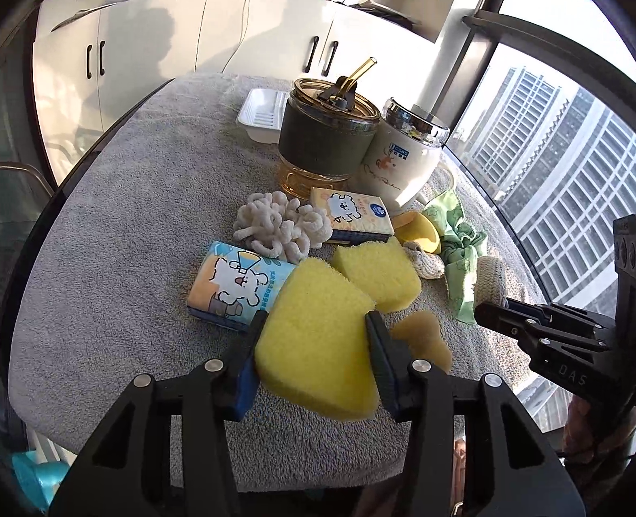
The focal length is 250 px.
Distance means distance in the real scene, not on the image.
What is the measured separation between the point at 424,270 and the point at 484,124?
40.15 inches

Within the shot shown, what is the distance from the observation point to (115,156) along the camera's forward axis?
0.736ft

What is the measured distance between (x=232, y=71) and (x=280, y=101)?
37.5cm

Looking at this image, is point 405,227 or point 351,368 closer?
point 351,368

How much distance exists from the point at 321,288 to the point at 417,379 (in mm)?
60

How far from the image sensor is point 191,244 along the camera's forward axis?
0.187 meters

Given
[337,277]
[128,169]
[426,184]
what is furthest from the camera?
[426,184]

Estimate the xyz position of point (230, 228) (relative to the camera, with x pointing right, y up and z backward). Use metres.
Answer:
(-0.077, 0.026, -0.210)

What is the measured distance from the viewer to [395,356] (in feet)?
0.267

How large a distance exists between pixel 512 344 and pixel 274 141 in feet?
1.298

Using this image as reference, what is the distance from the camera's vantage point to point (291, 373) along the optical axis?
0.270ft

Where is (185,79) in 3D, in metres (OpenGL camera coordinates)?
(-0.336, 0.455, -0.446)

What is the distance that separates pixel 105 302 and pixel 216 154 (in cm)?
21.4

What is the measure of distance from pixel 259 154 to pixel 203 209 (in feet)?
0.394

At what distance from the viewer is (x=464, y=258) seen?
214 millimetres

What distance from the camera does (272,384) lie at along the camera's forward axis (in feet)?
0.268

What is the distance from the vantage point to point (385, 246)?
210 millimetres

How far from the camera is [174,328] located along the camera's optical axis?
14.3 centimetres

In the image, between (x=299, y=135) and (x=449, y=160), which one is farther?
(x=449, y=160)

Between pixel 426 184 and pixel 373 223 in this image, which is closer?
pixel 373 223

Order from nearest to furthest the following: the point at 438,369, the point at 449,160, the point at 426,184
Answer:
the point at 438,369, the point at 426,184, the point at 449,160

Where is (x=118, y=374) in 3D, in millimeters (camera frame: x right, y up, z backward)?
(-130, -76, -111)

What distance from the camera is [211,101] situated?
1.205ft
